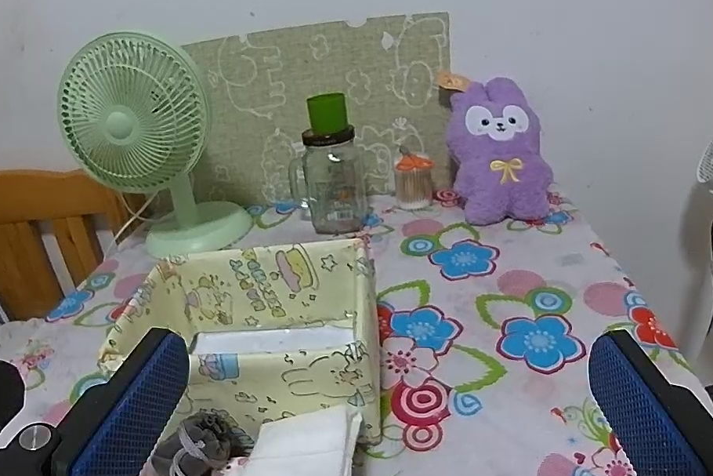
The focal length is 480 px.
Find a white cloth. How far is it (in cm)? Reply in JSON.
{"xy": [298, 466], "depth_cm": 23.8}
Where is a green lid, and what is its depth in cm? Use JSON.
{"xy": [328, 113], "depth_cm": 61.2}
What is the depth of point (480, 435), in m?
0.315
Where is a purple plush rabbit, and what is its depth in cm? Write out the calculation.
Location: (494, 130)
Edge pixels: (456, 158), (539, 144)
Size in the image = sqrt((539 - 456)^2 + (158 - 144)^2) = 84 px
Real size: about 11.9 cm
Distance = focal length * real size / size in the image = 480 * 11.9 / 84 = 68.0 cm
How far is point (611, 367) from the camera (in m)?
0.094
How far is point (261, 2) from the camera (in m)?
0.681
